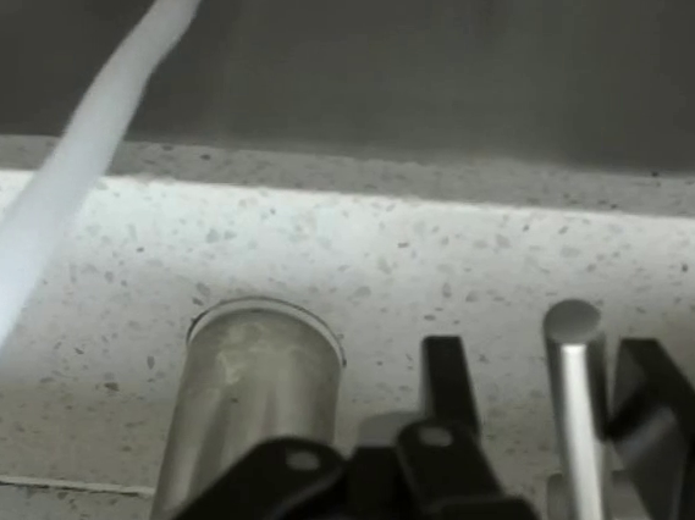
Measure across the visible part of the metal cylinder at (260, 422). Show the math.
Real size ≈ 4.1 cm
Opposite edges: (175, 404), (331, 438)
Size in pixels = √((331 - 175)² + (438 - 404)²) = 160 px
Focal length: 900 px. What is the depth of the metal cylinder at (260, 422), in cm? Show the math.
Distance = focal length · real size / size in pixels = 900 · 4.1 / 160 = 23.1 cm
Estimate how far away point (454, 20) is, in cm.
29.7
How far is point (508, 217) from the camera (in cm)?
22.2
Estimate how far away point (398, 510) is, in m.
0.12
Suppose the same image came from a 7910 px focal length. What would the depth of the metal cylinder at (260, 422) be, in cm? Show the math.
Distance = focal length · real size / size in pixels = 7910 · 4.1 / 160 = 202.7 cm
